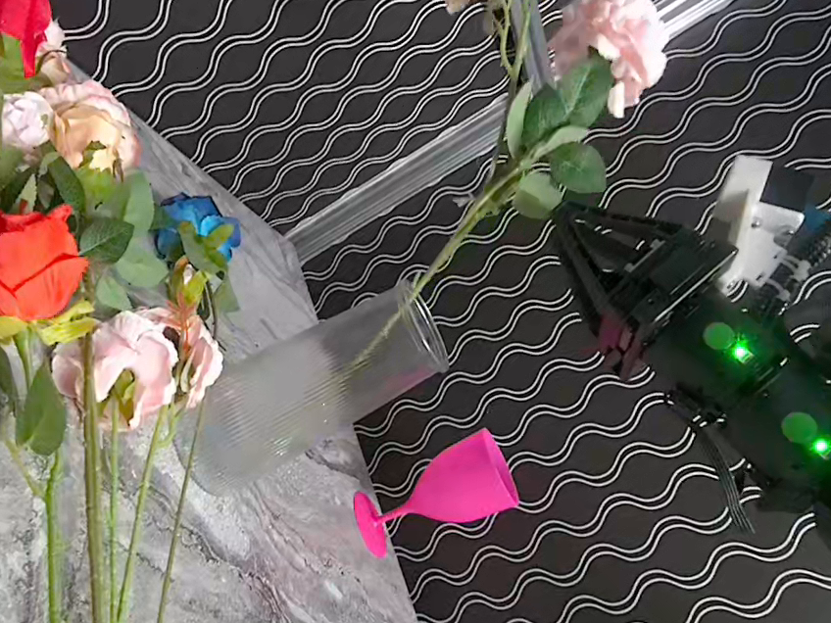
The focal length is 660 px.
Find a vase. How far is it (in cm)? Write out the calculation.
Pixel: (286, 397)
Opposite edges: (198, 448), (430, 316)
Span in pixels = sqrt((430 - 198)^2 + (448 - 316)^2) = 267 px
Real span: about 19.6 cm
Distance from the camera = focal length * real span / span in pixels = 660 * 19.6 / 267 = 48.4 cm
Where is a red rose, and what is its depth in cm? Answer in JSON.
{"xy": [12, 266], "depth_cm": 29.3}
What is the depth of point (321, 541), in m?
0.64
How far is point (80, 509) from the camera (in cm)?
38.3
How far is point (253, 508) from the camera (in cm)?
55.2
